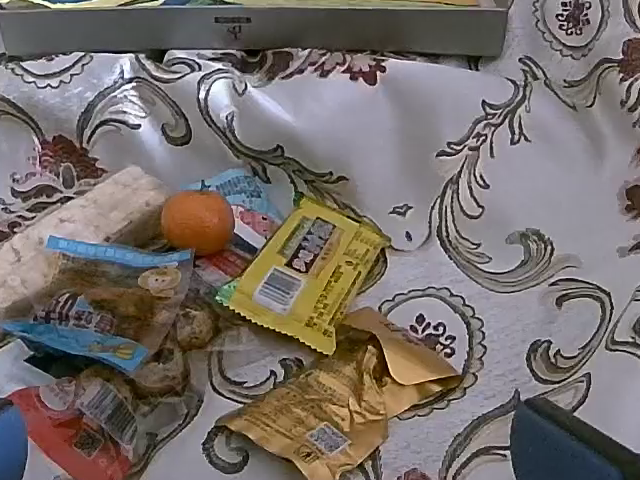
Q: If you rotated the image a full 360 degrees, which side of the gold pouch would the blue packet at x=101, y=307 be on, right or left?
A: left
Q: To centre the mandarin at x=198, y=222 in the photo, should the mandarin at x=198, y=222 be slid right or left, as seen from the camera?
A: right
Q: If the gold pouch is dragged toward the blue packet at x=101, y=307, which side of the gold pouch trails, left or right?
A: right
Q: Ignoring the half of the frame that the long rice bar is missing from, which half remains to look at, left or right?
A: left
Q: Would you need to add to the red packet at x=81, y=427's x-coordinate to reach the centre's x?
A: yes
Q: Filling the blank in 'the mandarin at x=198, y=222 is to the ___ of the long rice bar', which word makes it false, left or right?
A: left
